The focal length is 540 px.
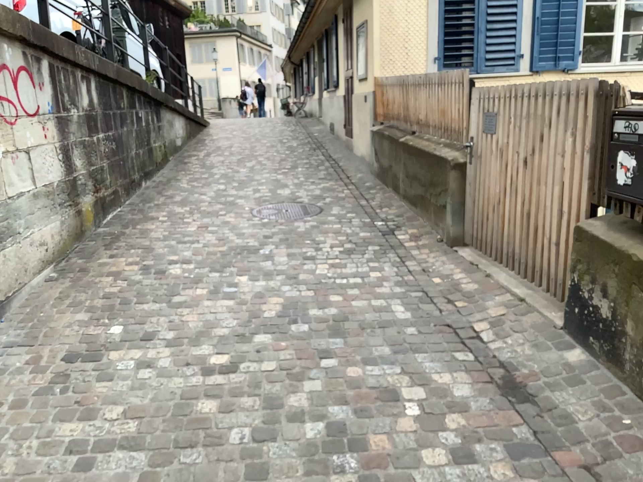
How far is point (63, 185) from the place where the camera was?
165 inches

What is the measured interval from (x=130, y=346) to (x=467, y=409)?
170 cm

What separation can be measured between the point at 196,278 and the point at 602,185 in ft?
8.41

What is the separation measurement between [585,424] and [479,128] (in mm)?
2309

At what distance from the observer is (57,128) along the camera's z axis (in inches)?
163

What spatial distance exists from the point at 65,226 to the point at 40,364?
180 cm

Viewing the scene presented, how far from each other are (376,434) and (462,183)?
2.46m

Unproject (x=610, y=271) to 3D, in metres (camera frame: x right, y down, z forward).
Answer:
(1.29, 0.13, 2.37)

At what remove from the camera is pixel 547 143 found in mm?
2986

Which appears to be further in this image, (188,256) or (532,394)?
(188,256)

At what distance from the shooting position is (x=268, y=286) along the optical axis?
364 cm

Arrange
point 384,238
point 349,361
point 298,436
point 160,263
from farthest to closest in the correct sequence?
point 384,238 > point 160,263 > point 349,361 > point 298,436

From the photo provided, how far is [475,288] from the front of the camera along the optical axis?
353cm

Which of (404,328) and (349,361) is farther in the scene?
(404,328)

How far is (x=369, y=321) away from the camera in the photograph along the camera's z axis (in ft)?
10.3

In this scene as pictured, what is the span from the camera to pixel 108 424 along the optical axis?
220 centimetres

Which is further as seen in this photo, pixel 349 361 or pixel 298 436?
pixel 349 361

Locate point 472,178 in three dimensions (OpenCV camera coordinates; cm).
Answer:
(117, -47, 404)

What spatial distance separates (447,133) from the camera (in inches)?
178

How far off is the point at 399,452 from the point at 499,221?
6.80ft

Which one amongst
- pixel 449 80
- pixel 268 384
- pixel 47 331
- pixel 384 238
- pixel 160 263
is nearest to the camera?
pixel 268 384

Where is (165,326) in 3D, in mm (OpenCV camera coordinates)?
(-847, 480, 3043)

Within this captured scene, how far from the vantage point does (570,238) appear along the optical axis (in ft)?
9.20
